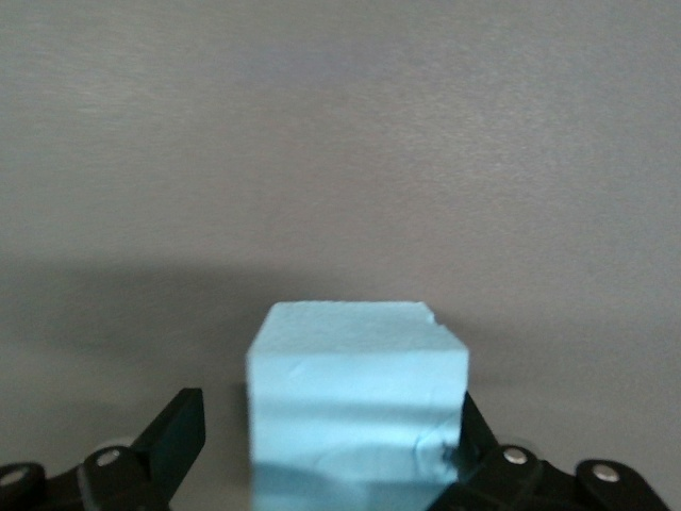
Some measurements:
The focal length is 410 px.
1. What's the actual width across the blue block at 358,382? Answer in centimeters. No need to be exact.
roughly 6 centimeters
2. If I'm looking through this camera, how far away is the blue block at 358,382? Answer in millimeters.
roughly 111 millimeters
